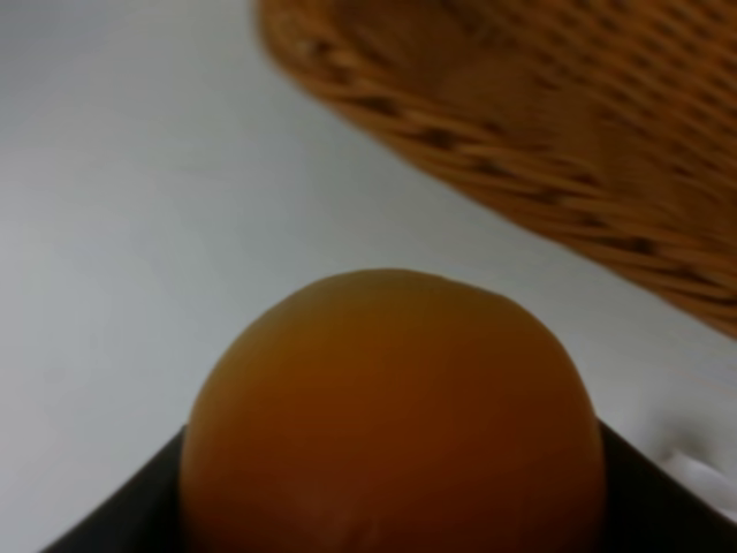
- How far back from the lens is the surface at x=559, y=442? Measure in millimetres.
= 88
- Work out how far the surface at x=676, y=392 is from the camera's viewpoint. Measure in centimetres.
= 23
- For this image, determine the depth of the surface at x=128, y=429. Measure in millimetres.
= 223
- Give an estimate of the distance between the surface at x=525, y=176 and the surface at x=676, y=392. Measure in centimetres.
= 13
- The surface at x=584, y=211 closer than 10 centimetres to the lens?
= Nope.
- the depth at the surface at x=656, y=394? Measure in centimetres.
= 23
